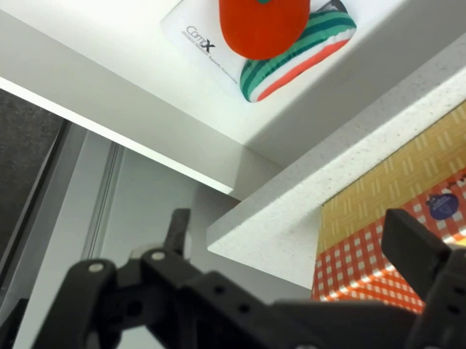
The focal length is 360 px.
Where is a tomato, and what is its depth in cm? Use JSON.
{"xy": [264, 27], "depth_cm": 31.3}
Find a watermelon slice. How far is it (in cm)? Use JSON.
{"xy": [298, 60], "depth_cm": 36.3}
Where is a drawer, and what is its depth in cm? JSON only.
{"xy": [113, 92], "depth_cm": 41.3}
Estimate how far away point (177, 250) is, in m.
0.125
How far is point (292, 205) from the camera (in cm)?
36.0
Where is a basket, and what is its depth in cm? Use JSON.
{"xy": [418, 169], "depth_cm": 26.3}
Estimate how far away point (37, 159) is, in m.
1.639
